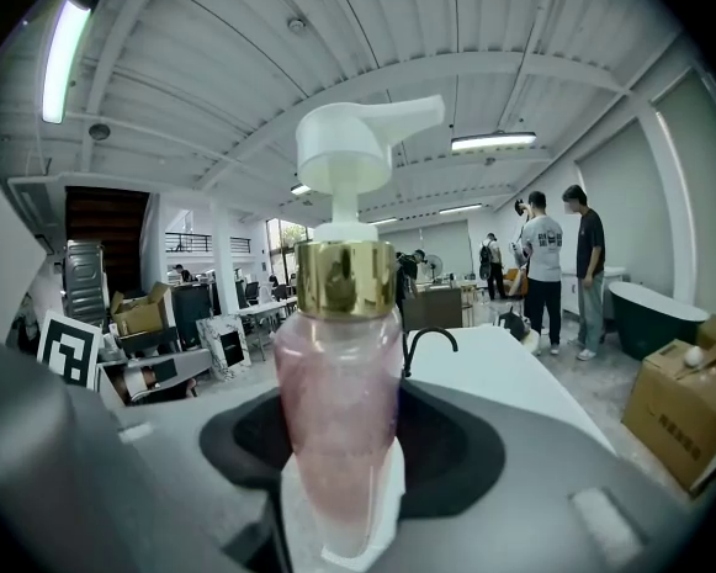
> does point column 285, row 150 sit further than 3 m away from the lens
No.
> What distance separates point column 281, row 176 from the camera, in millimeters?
Point column 281, row 176 sits about 2729 mm away.
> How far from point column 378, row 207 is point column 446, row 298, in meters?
Somewhere around 3.607 m.
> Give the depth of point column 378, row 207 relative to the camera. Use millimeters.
I'd estimate 5001 mm.
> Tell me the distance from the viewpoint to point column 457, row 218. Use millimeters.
It's 4930 mm away.
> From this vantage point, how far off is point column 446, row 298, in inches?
Somewhere near 92.7 in.
